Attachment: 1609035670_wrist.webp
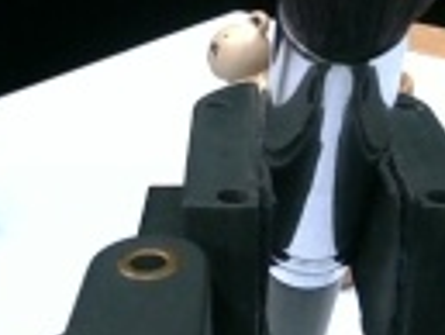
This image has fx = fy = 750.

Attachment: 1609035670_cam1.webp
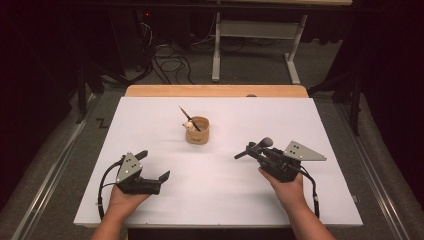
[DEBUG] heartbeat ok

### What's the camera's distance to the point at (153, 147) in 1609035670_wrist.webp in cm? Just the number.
46.1

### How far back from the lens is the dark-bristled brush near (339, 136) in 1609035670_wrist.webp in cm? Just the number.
8.5

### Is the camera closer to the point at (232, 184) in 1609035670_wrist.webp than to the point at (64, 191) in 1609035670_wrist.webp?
Yes

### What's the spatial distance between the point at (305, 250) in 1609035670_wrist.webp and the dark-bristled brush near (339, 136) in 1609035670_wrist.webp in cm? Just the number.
1.8

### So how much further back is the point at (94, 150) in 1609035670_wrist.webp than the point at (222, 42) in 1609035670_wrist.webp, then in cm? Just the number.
16.5

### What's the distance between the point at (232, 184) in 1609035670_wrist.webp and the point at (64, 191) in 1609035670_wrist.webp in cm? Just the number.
35.7

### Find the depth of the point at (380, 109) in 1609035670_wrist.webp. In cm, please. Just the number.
8.4

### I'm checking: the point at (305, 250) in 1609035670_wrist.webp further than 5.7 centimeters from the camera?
Yes

